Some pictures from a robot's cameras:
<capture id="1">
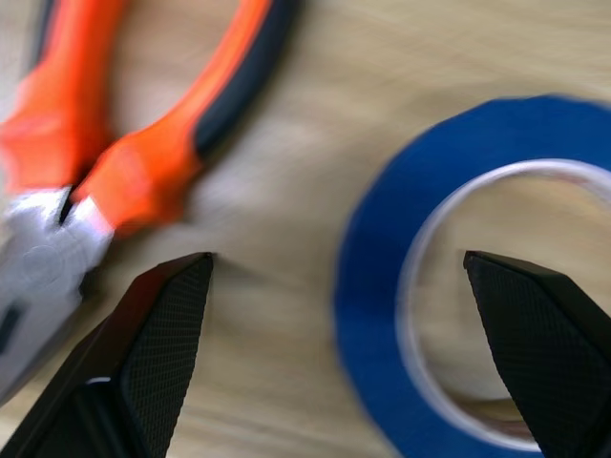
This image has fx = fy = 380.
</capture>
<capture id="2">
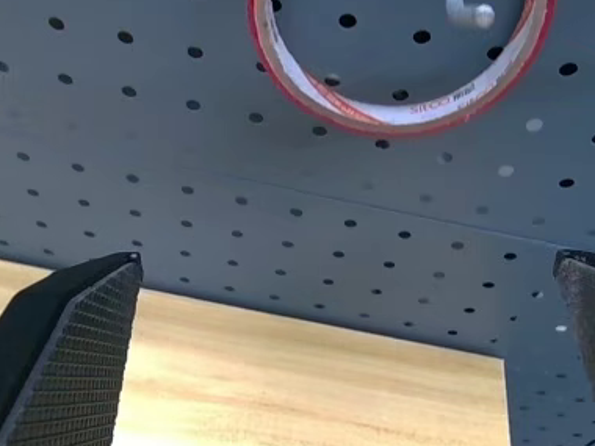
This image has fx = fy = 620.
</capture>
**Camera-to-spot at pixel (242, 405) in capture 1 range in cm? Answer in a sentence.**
Along the camera's viewing axis, the spot at pixel (242, 405) in capture 1 is 10.4 cm out.

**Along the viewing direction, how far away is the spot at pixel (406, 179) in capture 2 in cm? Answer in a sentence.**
The spot at pixel (406, 179) in capture 2 appears at a camera distance of 24.5 cm.

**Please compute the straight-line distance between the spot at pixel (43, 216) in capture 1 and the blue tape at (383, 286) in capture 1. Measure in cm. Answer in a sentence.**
From the spot at pixel (43, 216) in capture 1 to the blue tape at (383, 286) in capture 1 it is 8.4 cm.

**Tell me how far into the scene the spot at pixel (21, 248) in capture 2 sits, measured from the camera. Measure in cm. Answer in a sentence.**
The spot at pixel (21, 248) in capture 2 lies at roughly 31.8 cm from the camera.

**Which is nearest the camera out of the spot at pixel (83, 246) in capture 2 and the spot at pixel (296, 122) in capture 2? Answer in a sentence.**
Between the spot at pixel (83, 246) in capture 2 and the spot at pixel (296, 122) in capture 2, the one closer to the camera is the spot at pixel (296, 122) in capture 2.

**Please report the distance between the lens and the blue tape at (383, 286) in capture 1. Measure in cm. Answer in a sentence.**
The range from the camera to the blue tape at (383, 286) in capture 1 is 10.2 cm.

